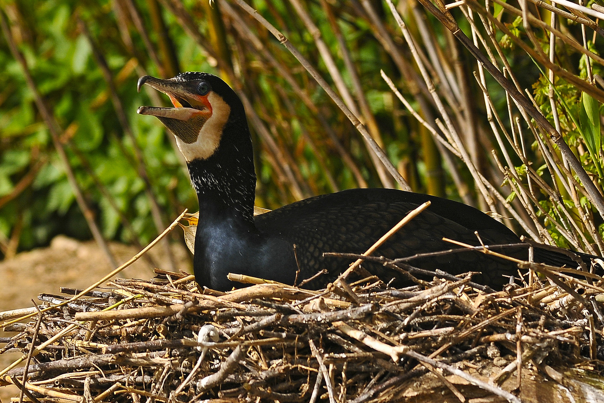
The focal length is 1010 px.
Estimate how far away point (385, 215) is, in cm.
107.1
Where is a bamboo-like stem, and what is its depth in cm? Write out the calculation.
Position in the image: (132, 137)
Opposite edges: (79, 18), (176, 270)
Span in pixels = √((176 − 79)² + (270 − 18)²) = 270 px
Real span ≈ 42.0 cm
Depth = focal length × real span ÷ span in pixels = 1010 × 42.0 ÷ 270 = 157.1 cm
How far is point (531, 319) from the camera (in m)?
0.899
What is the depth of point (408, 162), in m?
1.495
